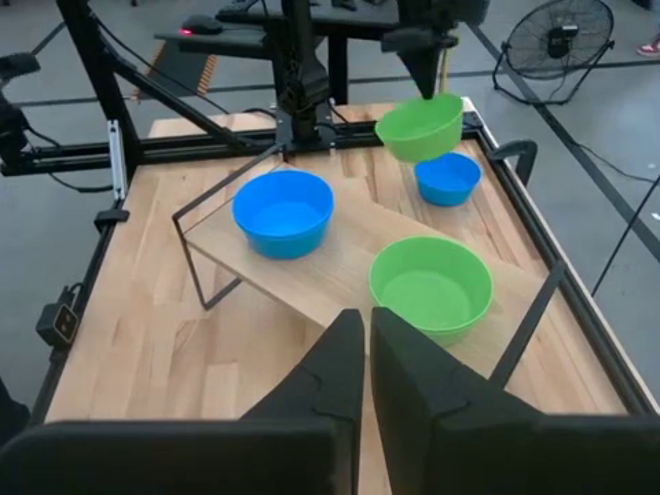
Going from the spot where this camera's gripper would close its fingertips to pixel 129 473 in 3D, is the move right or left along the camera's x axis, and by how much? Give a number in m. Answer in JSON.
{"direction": "left", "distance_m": 0.026}

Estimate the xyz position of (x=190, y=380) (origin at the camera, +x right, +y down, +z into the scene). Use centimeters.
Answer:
(-18.4, 17.5, 58.3)

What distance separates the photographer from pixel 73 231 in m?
2.03

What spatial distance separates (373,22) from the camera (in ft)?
3.55

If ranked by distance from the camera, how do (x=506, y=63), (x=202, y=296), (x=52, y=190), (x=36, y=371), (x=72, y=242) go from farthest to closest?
1. (x=506, y=63)
2. (x=52, y=190)
3. (x=72, y=242)
4. (x=36, y=371)
5. (x=202, y=296)

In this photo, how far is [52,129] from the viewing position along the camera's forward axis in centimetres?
267.6

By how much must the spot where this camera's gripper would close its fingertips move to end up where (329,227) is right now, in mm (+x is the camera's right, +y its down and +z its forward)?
(-10, -45, 464)

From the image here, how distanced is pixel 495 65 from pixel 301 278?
126.36 inches

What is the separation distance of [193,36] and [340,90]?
393 millimetres

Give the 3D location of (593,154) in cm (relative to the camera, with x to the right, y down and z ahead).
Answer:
(139.3, -49.1, 235.9)

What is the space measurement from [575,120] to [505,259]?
2.35 m

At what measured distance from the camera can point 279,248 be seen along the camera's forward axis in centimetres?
51.2

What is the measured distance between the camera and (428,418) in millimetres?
62

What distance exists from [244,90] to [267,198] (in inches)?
104.72

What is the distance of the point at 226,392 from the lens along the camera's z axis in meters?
0.57

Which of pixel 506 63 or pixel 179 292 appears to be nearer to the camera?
pixel 179 292

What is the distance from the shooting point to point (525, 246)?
0.73 metres

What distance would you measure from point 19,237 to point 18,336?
0.60m

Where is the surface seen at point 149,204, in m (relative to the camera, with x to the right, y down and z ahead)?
(-0.346, -0.083, 0.849)

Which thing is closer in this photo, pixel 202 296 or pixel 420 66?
pixel 420 66

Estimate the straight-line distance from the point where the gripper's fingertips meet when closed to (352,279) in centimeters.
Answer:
40.2

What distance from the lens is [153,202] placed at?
848 mm

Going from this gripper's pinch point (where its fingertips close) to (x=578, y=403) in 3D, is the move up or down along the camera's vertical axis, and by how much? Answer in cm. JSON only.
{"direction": "down", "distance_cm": 17.1}

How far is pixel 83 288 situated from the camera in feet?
2.29

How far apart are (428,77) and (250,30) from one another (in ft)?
1.85

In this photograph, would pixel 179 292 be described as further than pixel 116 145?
No

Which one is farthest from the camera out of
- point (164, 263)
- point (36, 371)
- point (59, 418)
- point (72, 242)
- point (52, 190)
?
point (52, 190)
